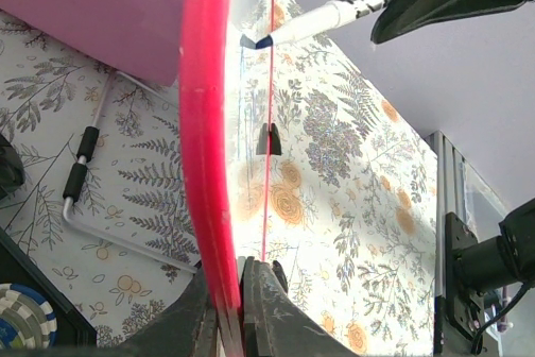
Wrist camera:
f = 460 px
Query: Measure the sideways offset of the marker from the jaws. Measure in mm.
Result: 50 mm to the right.
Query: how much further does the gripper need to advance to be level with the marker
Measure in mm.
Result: 93 mm along the approach axis.
